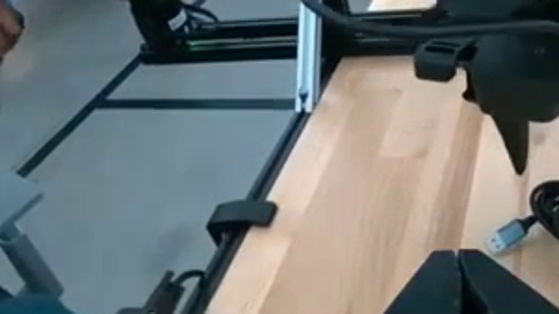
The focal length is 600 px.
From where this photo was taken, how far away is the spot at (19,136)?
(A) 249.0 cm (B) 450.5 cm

A

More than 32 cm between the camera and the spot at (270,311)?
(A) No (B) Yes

B

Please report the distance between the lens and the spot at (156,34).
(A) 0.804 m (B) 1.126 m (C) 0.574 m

A

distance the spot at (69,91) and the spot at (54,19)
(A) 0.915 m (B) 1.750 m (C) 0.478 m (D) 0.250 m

A

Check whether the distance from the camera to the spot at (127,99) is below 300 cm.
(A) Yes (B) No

A

